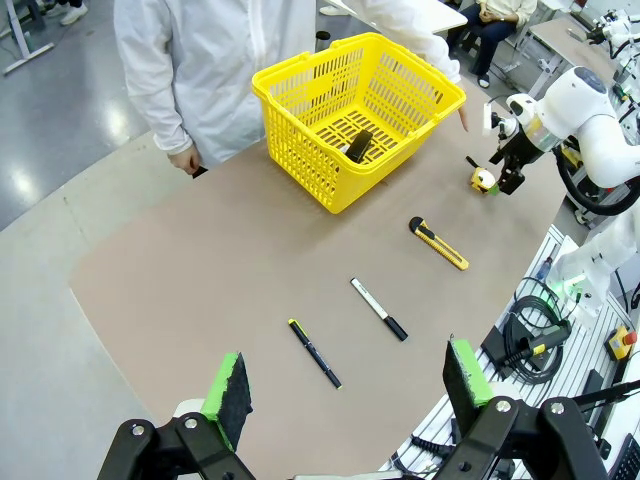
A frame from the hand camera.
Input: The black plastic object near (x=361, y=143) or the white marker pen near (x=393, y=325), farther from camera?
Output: The black plastic object.
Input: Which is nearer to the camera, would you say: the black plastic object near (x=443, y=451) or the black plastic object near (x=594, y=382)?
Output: The black plastic object near (x=443, y=451).
